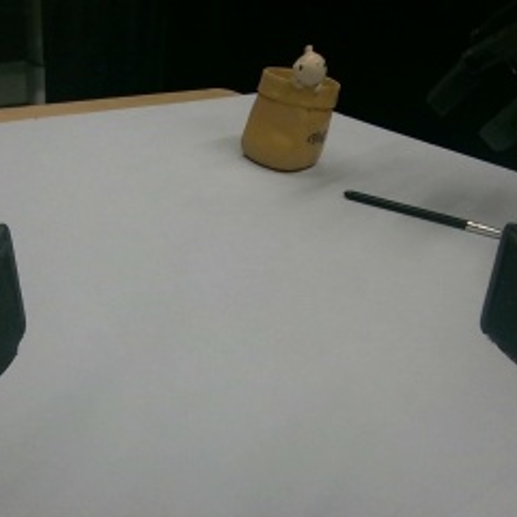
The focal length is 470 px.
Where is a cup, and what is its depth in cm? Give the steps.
Location: (289, 132)
Opposite edges: (274, 168), (311, 51)
Size in pixels = sqrt((311 - 274)^2 + (168 - 51)^2) = 123 px
True size ≈ 10.2 cm
Distance from the camera = focal length * true size / size in pixels = 470 * 10.2 / 123 = 39.0 cm
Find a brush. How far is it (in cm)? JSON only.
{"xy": [421, 212], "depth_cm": 39.6}
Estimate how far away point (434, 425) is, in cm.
20.2
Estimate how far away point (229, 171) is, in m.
0.41
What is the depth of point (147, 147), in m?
0.43
